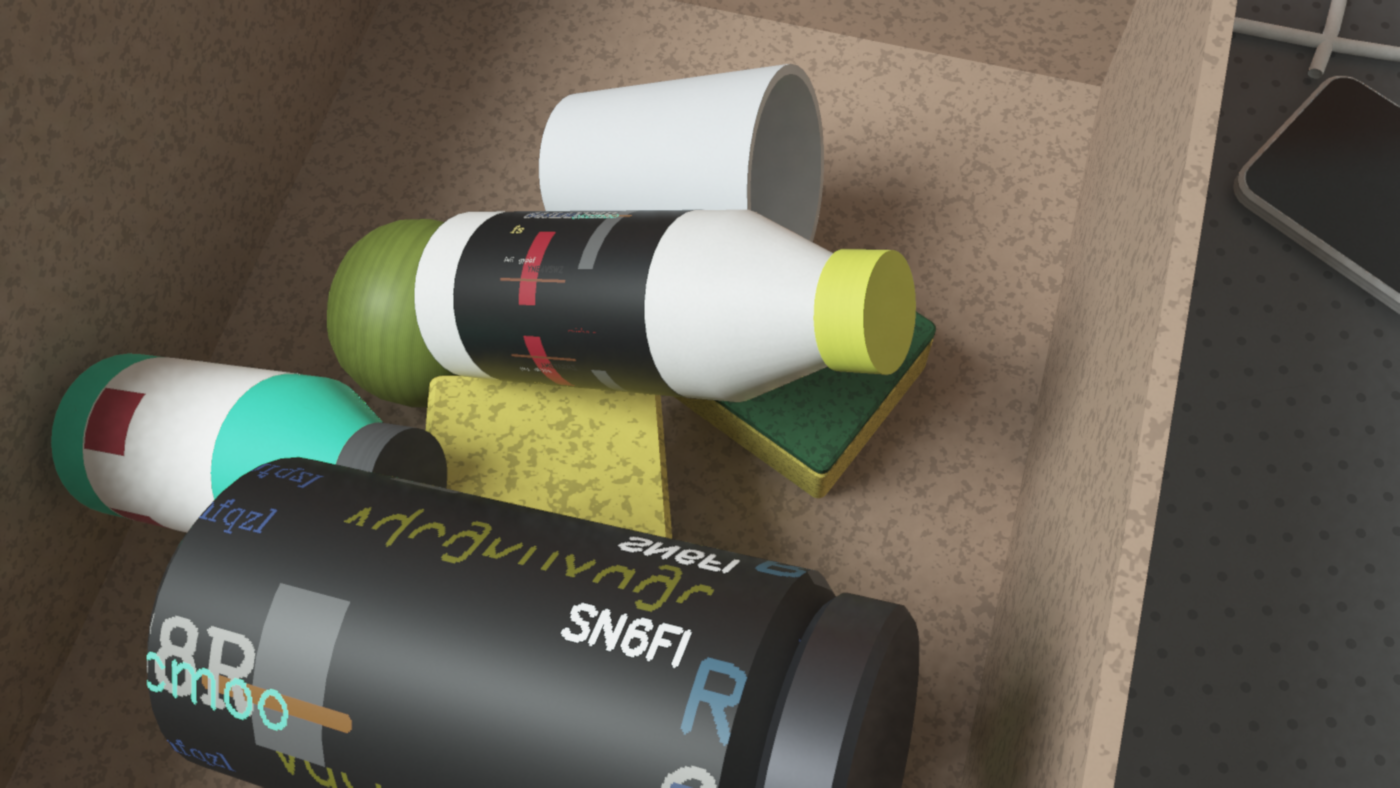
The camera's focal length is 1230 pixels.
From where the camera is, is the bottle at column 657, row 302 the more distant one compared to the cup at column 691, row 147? no
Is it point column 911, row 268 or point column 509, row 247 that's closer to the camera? point column 509, row 247
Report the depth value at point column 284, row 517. 252 mm
